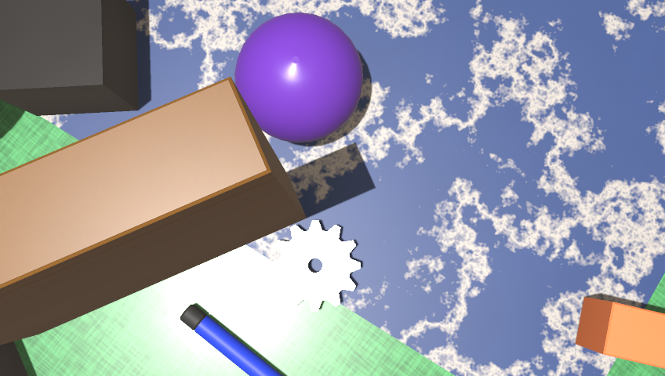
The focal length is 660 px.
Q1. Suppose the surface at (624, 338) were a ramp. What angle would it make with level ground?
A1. ~0 degrees

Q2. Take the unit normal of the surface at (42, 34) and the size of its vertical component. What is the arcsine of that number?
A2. ~90 degrees

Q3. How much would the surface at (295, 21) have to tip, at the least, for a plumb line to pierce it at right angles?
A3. ~42 degrees

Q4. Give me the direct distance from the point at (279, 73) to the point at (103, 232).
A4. ~170 mm

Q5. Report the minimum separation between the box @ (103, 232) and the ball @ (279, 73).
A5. ~15 mm

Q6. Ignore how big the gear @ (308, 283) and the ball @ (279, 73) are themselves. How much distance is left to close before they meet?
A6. ~43 mm

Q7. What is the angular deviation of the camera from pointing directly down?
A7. ~6 degrees

